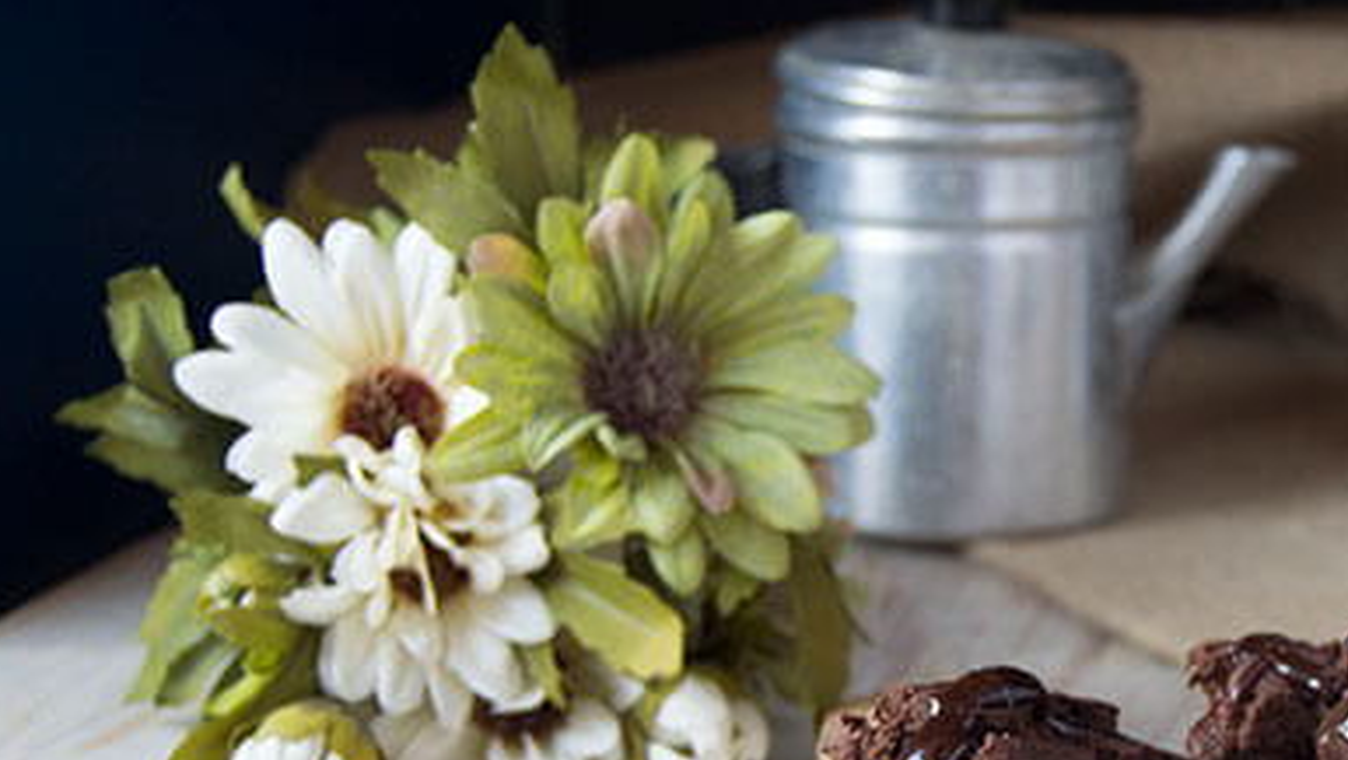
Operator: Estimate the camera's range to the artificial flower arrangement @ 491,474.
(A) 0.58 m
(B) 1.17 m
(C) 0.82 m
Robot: B
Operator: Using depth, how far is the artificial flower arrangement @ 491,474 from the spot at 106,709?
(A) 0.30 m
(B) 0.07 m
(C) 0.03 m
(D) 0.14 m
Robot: D
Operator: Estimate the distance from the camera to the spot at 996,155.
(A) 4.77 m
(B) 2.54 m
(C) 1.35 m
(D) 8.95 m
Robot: C
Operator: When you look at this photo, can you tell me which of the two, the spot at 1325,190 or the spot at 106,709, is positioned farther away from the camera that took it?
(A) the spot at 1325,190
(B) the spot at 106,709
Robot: A
